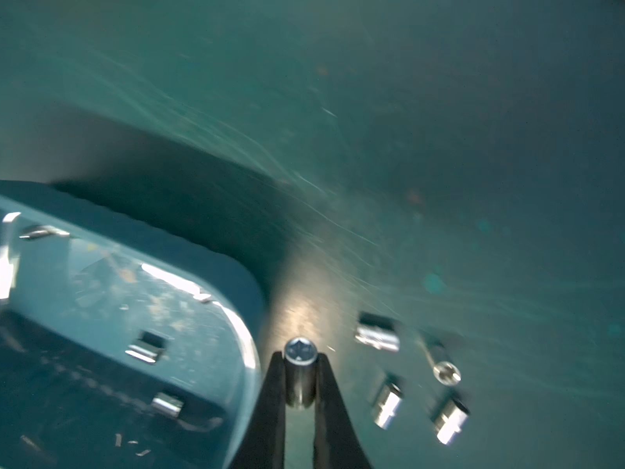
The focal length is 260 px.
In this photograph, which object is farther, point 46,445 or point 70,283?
point 70,283

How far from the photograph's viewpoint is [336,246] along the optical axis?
0.18 m

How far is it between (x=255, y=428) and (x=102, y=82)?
0.22 meters

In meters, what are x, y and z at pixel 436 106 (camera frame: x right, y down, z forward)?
(0.074, -0.072, 0.166)

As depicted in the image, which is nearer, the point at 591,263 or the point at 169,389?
the point at 591,263

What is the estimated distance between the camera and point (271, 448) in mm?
62

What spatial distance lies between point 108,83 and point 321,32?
0.493ft

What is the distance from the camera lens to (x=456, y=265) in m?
0.18

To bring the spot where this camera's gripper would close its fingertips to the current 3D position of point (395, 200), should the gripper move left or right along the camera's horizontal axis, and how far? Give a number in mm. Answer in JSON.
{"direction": "right", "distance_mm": 58}

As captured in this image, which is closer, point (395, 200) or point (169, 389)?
point (395, 200)

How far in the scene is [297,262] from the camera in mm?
186

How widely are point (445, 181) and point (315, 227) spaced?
0.09 meters

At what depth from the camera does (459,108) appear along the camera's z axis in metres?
0.17

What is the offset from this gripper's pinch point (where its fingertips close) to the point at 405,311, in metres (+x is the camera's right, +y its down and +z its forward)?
(0.067, 0.000, 0.093)

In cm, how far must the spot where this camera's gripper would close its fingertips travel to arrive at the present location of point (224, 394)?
14.2

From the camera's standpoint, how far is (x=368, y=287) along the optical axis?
187 millimetres

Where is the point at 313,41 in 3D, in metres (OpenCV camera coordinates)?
(0.000, -0.112, 0.161)

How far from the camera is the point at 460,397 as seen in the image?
19.9 cm

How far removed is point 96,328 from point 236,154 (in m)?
0.18

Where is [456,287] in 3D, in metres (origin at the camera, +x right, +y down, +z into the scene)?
(0.093, 0.032, 0.185)

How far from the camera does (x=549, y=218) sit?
0.575 feet

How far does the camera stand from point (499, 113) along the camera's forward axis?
16.6 cm

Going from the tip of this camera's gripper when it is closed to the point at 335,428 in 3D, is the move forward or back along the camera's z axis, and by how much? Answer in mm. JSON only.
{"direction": "back", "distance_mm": 29}

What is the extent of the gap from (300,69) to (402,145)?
78 mm

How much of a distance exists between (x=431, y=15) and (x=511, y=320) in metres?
0.18
